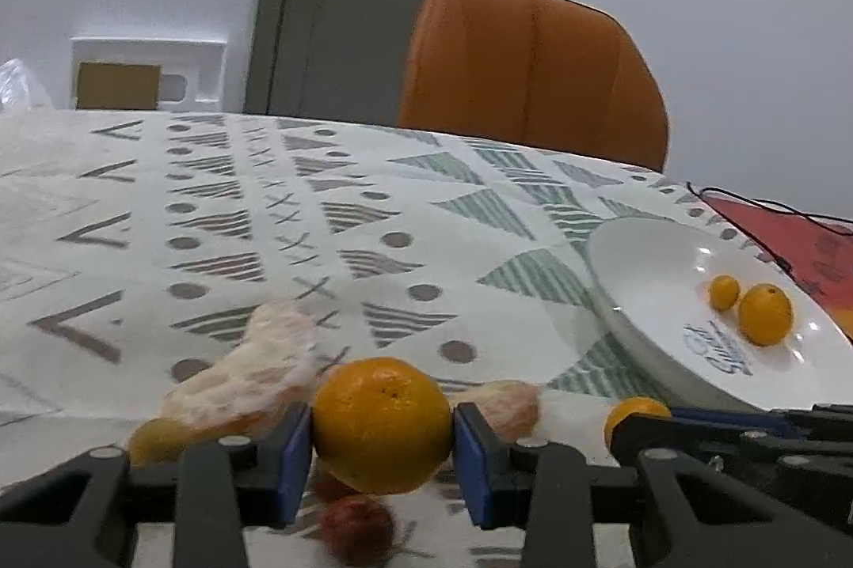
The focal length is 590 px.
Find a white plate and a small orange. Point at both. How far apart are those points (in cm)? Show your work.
White plate: at (653, 271), depth ≈ 36.8 cm
Small orange: at (381, 418), depth ≈ 13.9 cm
Difference in the image plane ≈ 18.4 cm
Depth difference = 36.8 - 13.9 = 22.9 cm
Distance = √(difference in the image plane² + depth difference²) = √(18.4² + 22.9²) = 29.4 cm
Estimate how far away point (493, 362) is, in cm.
27.9
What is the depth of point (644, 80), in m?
0.836
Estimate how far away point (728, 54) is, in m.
1.026
